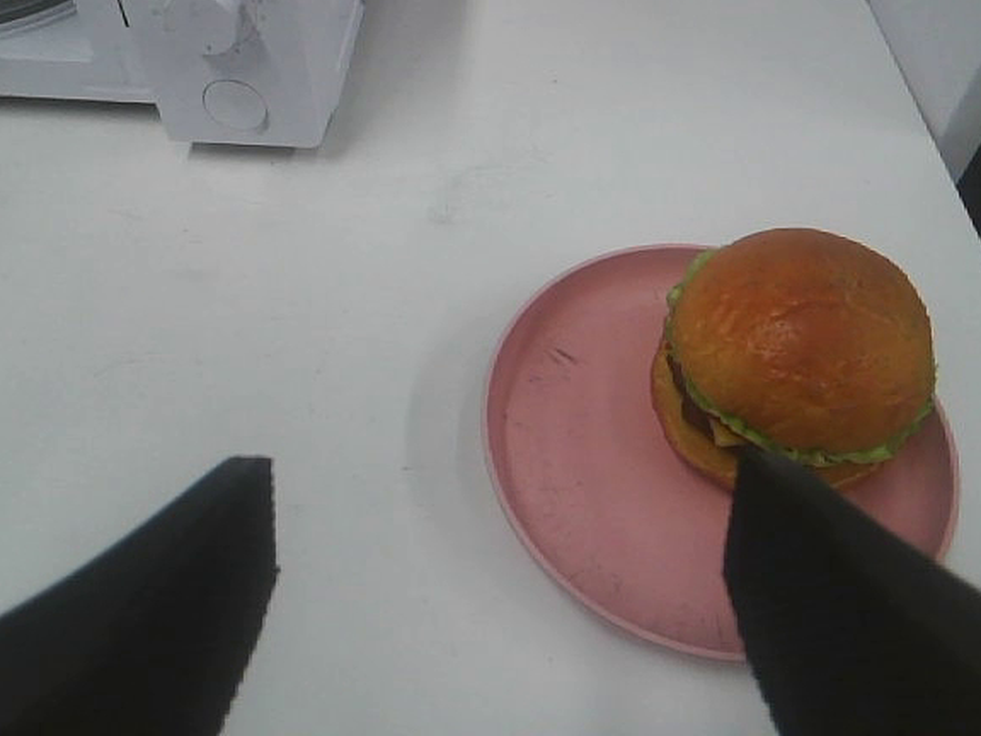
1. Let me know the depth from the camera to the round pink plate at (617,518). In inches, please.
14.8 inches
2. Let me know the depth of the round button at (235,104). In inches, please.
19.6 inches
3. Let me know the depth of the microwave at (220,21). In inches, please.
17.2 inches
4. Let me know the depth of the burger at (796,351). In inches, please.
12.6 inches
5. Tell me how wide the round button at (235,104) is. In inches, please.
1.4 inches
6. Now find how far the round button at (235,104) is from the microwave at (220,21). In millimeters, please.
67 millimeters
